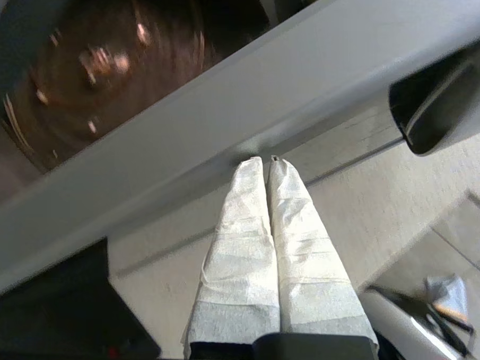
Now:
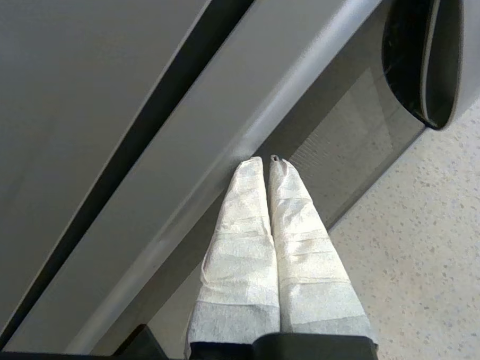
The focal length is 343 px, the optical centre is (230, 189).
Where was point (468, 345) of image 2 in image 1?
[349, 230]
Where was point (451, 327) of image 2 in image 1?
[337, 217]
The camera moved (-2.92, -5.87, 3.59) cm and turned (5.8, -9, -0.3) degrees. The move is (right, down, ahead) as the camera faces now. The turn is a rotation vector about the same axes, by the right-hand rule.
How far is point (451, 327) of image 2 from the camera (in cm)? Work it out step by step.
Same point in image 1: (337, 217)
Lens distortion: small
Corrected for the turn = (337, 217) rotated by (-5.8, 9, 0.3) degrees = (402, 256)
Parallax in y = 256 - 327 = -71 px
Pixels from centre = 256 - 189 = 67 px
Depth = (focal length * move down - pixels from centre * move ahead) / parallax = (343 * (-5.87) - 67 * 3.59) / (-71) = (-2013.41 - 240.53) / (-71) = -2253.94 / (-71) = 31.7 cm
